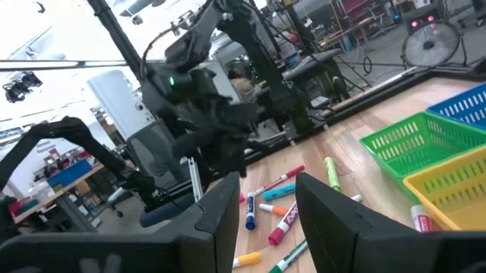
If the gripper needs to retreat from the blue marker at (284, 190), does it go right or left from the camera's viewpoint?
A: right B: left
B
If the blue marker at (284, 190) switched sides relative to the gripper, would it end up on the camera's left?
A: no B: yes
B
